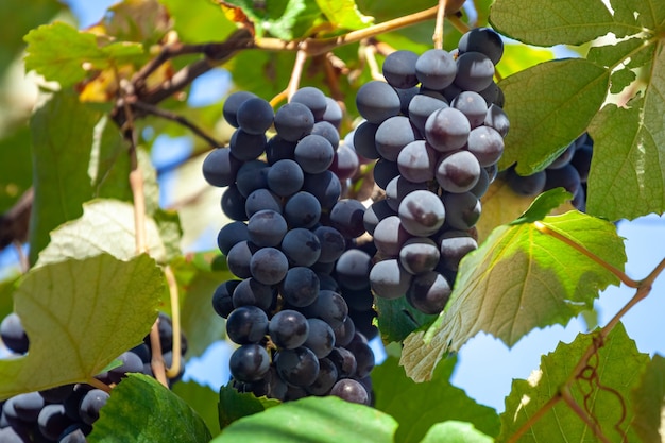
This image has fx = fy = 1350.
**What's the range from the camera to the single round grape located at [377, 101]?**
558 mm

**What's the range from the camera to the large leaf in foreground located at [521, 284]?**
575 mm

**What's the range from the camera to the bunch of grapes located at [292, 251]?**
558 mm

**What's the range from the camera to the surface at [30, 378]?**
559 mm

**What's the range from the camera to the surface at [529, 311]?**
572 mm

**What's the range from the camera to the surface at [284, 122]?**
581 mm

